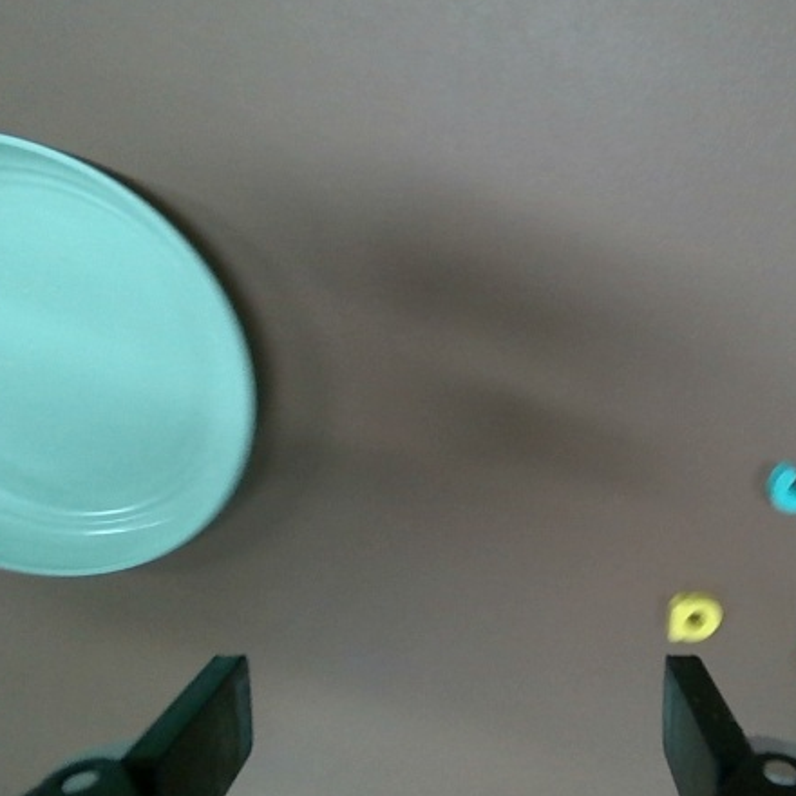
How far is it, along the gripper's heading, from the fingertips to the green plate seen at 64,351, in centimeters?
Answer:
15.9 centimeters
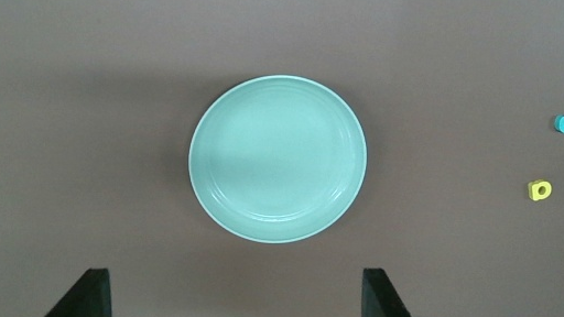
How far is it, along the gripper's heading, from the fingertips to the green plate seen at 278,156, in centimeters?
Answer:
33.2 centimeters
